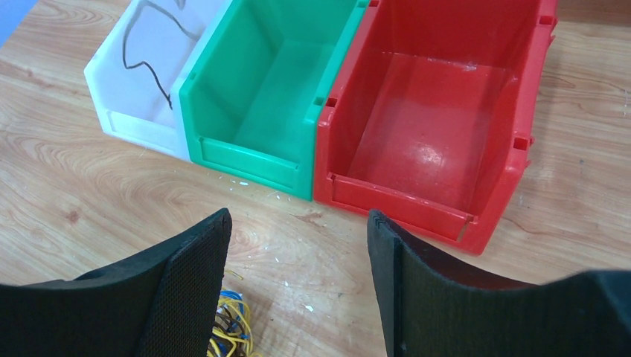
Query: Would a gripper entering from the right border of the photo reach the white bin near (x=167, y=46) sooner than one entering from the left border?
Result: no
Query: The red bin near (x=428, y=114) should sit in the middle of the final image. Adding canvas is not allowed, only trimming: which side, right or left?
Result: left
